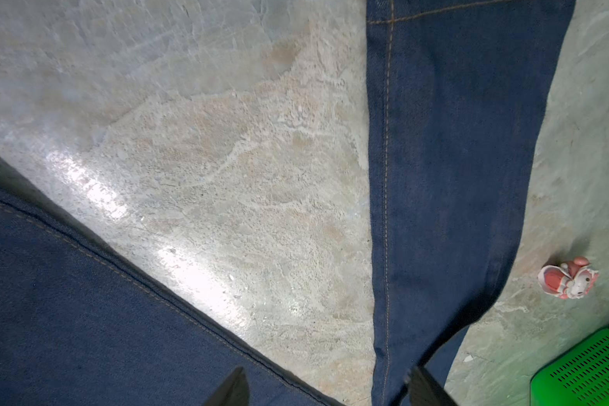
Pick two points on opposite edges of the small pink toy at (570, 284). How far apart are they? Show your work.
Actual size ≈ 5.0 cm
Opposite edges: (564, 262), (574, 298)
Apparent size = sqrt((574 - 564)^2 + (298 - 262)^2) = 37 px
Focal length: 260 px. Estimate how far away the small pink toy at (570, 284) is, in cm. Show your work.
Distance from the camera = focal length * actual size / apparent size = 260 * 5.0 / 37 = 35.1 cm
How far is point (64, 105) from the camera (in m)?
0.133
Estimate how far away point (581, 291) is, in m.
0.340
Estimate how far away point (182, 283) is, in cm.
19.8
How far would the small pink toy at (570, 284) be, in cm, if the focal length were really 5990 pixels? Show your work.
Distance from the camera = focal length * actual size / apparent size = 5990 * 5.0 / 37 = 809.5 cm
